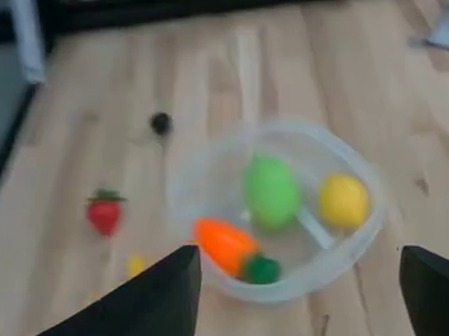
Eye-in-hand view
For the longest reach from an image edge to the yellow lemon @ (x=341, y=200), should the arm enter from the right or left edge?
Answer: Left
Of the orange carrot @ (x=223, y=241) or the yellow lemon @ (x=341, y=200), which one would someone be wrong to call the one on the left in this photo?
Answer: The yellow lemon
